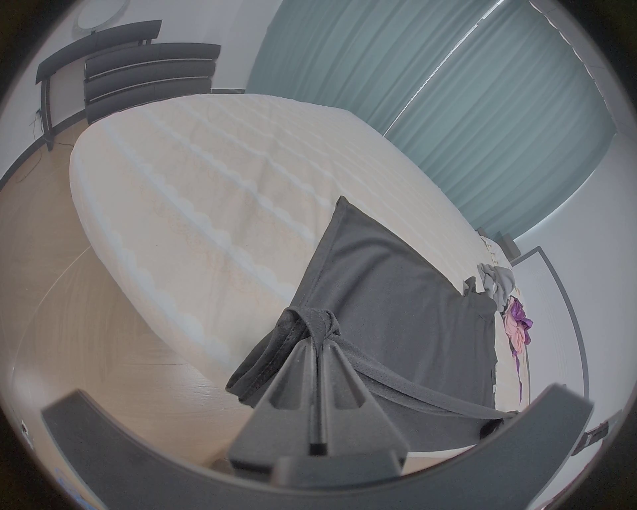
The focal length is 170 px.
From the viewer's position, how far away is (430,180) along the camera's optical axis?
1046 millimetres

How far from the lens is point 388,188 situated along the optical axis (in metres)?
0.439

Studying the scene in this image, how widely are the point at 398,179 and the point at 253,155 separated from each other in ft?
1.662

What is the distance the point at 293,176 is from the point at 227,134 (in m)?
0.148

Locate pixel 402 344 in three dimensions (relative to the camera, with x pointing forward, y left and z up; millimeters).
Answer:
(184, -104, -110)

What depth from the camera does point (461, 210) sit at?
1340mm

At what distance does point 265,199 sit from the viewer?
0.679 feet

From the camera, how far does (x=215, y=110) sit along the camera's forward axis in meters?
0.267

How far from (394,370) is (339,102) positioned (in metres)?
1.885

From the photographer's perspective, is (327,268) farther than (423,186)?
No

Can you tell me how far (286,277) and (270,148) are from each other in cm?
24.6

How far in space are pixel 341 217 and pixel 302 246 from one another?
0.091 metres

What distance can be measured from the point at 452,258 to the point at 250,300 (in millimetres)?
552

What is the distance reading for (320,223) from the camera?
0.232 metres

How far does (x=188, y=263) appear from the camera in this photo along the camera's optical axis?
12.9cm

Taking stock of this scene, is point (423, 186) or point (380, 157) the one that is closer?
point (380, 157)

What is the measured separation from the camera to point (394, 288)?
228mm

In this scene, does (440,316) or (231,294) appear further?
(440,316)

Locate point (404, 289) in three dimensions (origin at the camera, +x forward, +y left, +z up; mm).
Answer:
(238, -130, -50)

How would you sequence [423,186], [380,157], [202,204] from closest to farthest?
[202,204]
[380,157]
[423,186]

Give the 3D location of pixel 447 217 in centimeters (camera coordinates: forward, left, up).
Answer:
(66.5, -59.3, 17.2)

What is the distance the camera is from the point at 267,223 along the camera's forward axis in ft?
0.623

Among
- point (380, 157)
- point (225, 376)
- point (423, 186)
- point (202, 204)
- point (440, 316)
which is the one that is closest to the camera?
point (225, 376)
